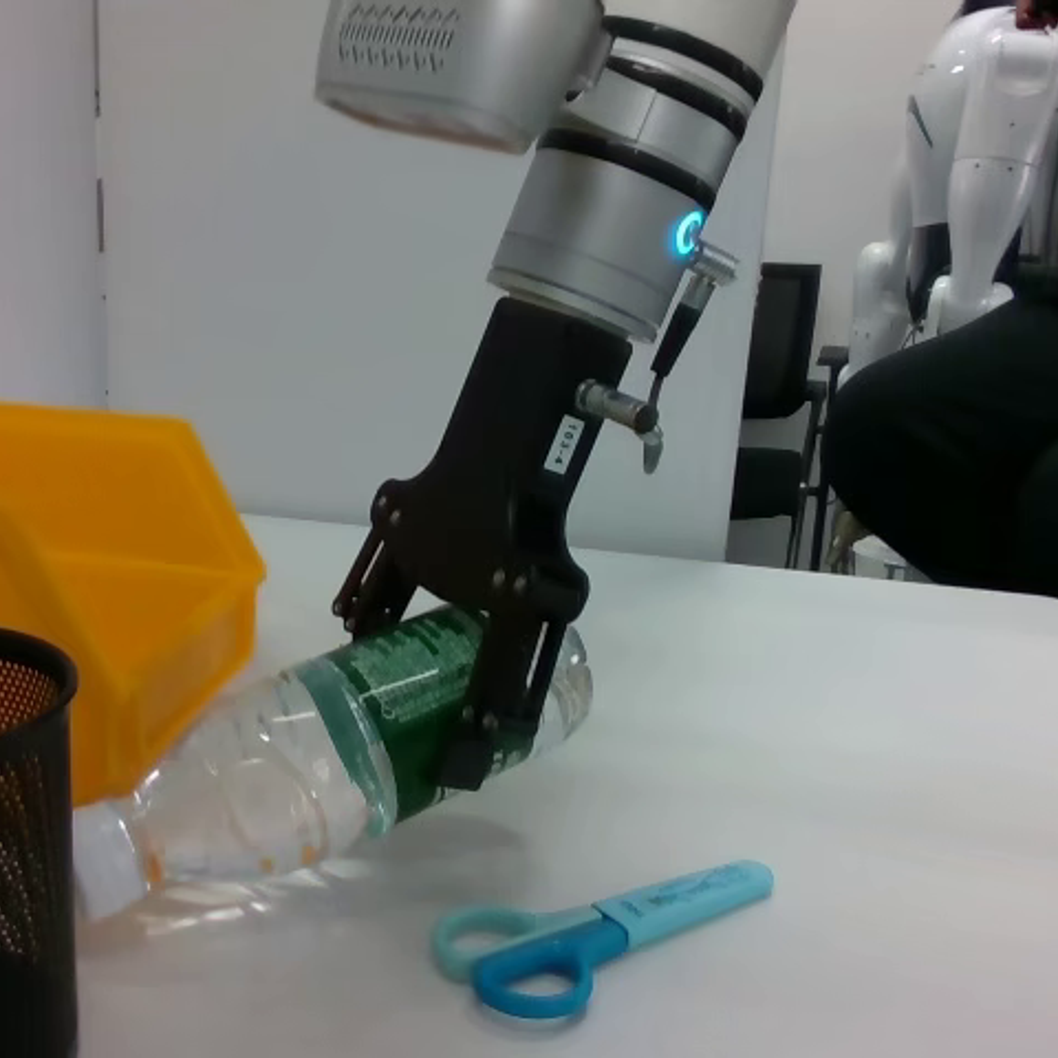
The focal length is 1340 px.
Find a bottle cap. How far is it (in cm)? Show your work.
Location: (111, 882)
Edge pixels: (99, 805), (115, 914)
Apparent size = sqrt((115 - 99)^2 + (914 - 805)^2) = 110 px
Physical size: about 3.0 cm
Depth = focal length * physical size / apparent size = 1340 * 3.0 / 110 = 36.5 cm
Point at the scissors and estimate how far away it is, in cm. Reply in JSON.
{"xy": [567, 946], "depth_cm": 39.2}
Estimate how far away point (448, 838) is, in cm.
46.8
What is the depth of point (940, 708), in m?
0.597
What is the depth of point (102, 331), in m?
0.853
